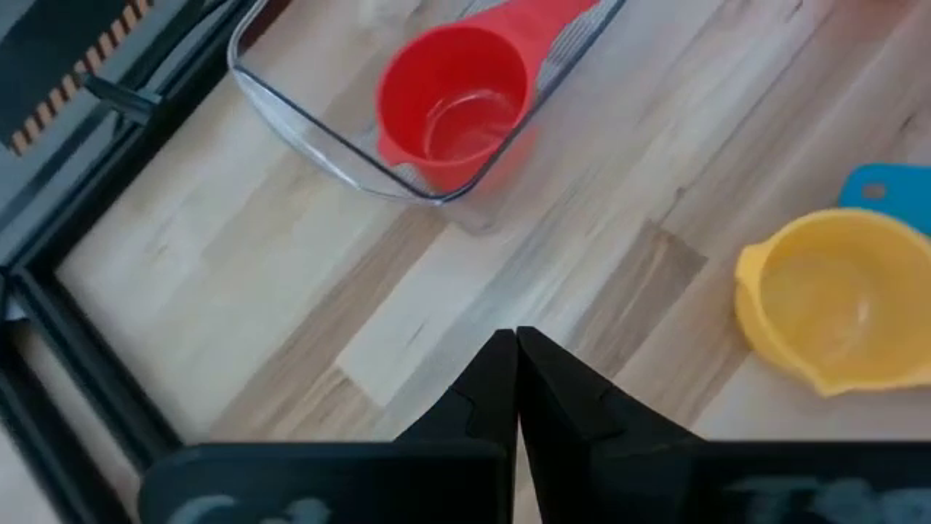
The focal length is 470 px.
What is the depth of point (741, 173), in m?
0.26
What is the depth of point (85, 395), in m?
0.30
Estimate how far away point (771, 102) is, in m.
0.27
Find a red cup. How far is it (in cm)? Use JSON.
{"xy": [457, 89], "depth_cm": 30.2}
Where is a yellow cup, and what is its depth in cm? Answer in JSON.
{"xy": [835, 277], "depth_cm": 23.9}
